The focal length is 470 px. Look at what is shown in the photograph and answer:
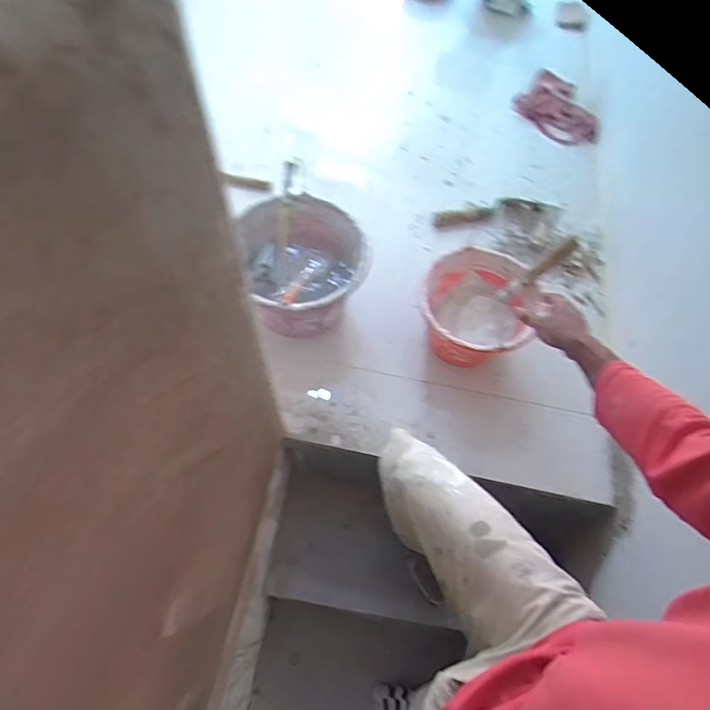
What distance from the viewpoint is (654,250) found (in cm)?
125.3

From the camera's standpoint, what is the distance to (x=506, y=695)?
0.489m

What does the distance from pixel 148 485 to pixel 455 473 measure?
46.4cm

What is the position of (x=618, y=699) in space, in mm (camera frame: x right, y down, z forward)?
(143, 187, 254)

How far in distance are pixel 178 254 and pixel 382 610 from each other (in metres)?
0.970

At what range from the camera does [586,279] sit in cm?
119.6

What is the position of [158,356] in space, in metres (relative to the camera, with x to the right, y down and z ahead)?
(-0.132, 0.001, 0.313)

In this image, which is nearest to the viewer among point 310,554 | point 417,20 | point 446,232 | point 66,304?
point 66,304

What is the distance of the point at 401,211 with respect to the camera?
1.284 metres

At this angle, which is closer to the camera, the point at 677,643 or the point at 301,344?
the point at 677,643

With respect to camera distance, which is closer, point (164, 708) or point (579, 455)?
point (164, 708)

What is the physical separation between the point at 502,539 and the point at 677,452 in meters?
0.231

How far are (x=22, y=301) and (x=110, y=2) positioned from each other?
0.442 feet

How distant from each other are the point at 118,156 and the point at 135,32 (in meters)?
0.057

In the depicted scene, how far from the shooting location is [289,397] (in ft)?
3.165

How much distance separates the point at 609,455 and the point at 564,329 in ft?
1.274

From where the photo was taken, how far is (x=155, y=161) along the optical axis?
264 millimetres

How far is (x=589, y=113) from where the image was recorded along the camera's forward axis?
149.9cm

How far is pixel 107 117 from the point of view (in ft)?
0.715

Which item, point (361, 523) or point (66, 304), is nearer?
point (66, 304)

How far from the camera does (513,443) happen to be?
95.2 cm

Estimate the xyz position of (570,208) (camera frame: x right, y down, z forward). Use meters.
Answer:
(0.607, -0.411, 1.315)

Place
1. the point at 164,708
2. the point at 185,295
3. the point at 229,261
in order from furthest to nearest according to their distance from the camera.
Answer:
the point at 164,708
the point at 229,261
the point at 185,295
